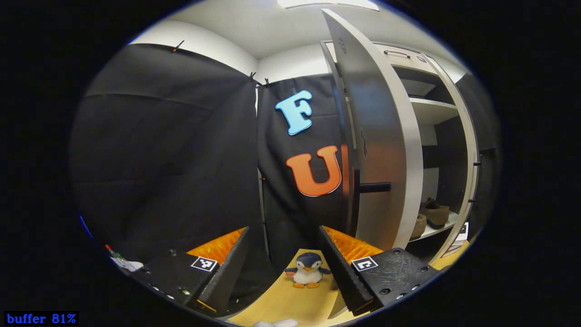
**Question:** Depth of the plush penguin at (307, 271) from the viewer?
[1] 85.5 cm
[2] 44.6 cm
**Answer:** [2] 44.6 cm

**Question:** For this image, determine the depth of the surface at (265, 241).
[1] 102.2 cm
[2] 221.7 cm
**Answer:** [1] 102.2 cm

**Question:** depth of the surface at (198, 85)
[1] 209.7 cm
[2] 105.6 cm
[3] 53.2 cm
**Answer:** [3] 53.2 cm

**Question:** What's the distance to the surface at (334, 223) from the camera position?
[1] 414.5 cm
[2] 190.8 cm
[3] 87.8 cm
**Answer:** [3] 87.8 cm

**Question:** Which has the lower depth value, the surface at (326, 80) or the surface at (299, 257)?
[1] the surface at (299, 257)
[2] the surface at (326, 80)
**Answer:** [1] the surface at (299, 257)

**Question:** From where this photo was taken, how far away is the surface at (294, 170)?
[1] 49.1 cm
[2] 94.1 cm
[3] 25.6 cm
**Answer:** [2] 94.1 cm

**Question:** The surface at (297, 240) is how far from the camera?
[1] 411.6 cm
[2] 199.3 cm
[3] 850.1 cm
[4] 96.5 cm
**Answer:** [4] 96.5 cm

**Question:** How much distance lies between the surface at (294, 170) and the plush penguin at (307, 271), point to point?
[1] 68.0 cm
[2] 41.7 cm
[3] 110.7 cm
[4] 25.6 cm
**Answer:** [1] 68.0 cm

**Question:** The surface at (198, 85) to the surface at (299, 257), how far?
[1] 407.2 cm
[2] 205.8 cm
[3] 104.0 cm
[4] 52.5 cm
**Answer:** [3] 104.0 cm

